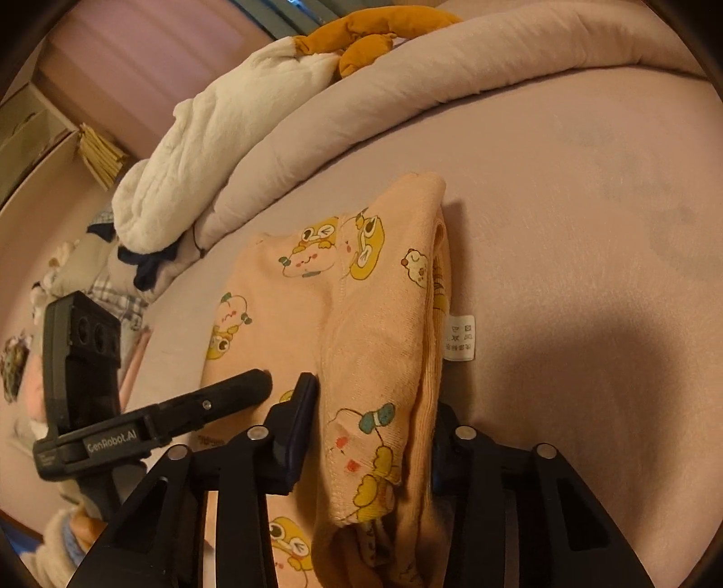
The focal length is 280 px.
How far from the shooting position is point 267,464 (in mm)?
66

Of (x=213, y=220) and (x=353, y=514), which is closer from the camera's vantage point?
(x=353, y=514)

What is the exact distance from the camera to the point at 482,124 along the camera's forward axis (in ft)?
0.518

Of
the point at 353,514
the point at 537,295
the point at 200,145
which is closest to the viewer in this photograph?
the point at 353,514

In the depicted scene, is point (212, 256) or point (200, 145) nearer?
point (200, 145)

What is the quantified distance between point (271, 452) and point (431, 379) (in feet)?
0.171

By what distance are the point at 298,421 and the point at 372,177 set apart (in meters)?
0.189

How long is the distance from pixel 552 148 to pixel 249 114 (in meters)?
0.387

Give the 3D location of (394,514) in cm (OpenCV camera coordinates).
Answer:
(1.0, 6.1, 7.0)

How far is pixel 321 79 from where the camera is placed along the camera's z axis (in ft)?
1.039

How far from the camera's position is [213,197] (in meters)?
0.389

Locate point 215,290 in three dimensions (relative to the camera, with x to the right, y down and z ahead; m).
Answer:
(-0.176, -0.029, 0.307)

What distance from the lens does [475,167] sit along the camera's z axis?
138 millimetres

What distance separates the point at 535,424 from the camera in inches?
2.66

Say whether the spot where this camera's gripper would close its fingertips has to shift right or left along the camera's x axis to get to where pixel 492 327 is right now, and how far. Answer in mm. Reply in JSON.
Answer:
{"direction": "right", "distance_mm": 45}

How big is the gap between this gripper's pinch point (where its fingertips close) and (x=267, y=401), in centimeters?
5.0

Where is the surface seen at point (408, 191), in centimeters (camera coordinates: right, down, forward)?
(1.9, -5.2, 10.9)

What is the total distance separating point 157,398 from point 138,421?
262mm

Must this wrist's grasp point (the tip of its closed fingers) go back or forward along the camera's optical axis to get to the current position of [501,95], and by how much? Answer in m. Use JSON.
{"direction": "forward", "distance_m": 0.036}

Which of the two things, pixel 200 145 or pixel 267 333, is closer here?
pixel 267 333

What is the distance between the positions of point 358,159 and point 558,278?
0.223 m

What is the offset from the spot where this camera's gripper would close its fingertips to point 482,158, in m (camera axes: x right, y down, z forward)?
(0.071, -0.129, 0.009)

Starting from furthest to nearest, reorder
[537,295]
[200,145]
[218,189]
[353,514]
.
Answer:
1. [218,189]
2. [200,145]
3. [537,295]
4. [353,514]

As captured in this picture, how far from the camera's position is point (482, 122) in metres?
0.159

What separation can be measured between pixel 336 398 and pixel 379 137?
0.268m

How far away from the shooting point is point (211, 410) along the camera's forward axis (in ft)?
0.386

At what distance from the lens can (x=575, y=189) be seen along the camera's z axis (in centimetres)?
8.9
